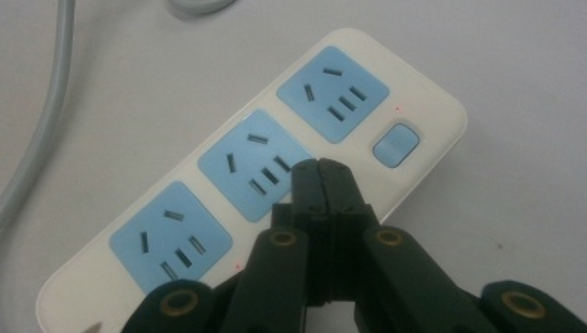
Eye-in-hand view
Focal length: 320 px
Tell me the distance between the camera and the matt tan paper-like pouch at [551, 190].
The camera can't see the matt tan paper-like pouch from here.
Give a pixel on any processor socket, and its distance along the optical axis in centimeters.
I'd need a view that shows the processor socket, and this one doesn't.
